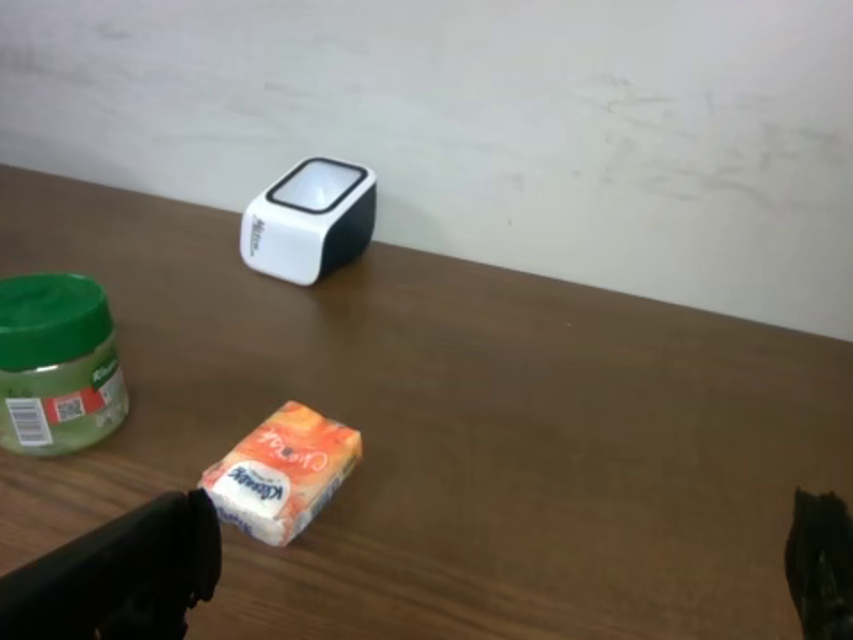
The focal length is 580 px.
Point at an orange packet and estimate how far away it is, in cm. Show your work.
Location: (272, 482)
Edge pixels: (232, 521), (332, 422)
Size in pixels = sqrt((332 - 232)^2 + (521 - 422)^2) = 141 px
Physical size: about 7.4 cm
Distance from the camera = focal length * physical size / size in pixels = 580 * 7.4 / 141 = 30.4 cm
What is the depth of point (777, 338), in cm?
58.3
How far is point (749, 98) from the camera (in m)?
0.521
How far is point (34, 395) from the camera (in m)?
0.294
